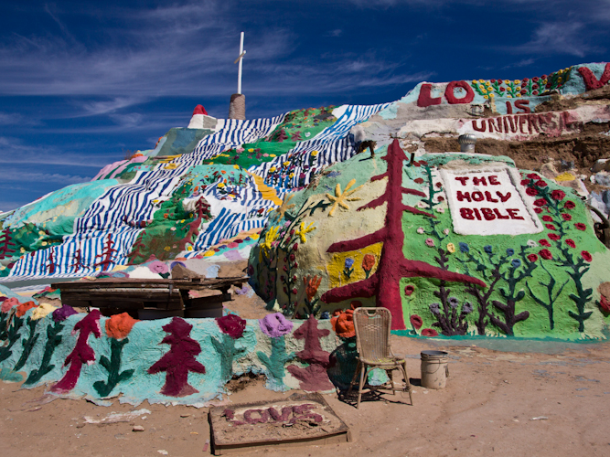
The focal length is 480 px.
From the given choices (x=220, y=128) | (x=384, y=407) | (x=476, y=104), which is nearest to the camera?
(x=384, y=407)

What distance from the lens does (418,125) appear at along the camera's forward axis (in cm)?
1617

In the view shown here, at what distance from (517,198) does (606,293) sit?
5.52ft

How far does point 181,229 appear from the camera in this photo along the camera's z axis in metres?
13.8

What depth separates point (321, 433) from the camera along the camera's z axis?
3175mm

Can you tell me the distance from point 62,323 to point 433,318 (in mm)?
4088

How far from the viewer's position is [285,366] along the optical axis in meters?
4.21

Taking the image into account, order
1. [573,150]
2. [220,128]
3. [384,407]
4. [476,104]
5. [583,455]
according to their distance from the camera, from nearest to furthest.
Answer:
[583,455] < [384,407] < [573,150] < [476,104] < [220,128]

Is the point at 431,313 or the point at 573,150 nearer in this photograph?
the point at 431,313

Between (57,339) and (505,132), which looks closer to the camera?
(57,339)

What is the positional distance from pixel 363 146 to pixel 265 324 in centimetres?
513

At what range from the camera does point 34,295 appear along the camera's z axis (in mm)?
9052

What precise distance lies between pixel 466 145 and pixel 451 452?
6.12 m

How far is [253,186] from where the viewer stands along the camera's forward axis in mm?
16532

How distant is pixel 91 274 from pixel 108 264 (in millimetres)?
568

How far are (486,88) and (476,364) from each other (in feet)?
48.2

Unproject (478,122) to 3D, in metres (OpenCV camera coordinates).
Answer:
(5.63, -3.42, 15.47)

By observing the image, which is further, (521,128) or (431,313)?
(521,128)

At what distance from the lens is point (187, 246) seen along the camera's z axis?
523 inches

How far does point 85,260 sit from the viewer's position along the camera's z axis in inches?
523

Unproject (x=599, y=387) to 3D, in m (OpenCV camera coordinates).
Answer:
(2.46, 1.34, 3.99)

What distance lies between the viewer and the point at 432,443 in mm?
3083

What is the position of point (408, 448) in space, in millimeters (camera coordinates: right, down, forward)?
(658, 1401, 3045)
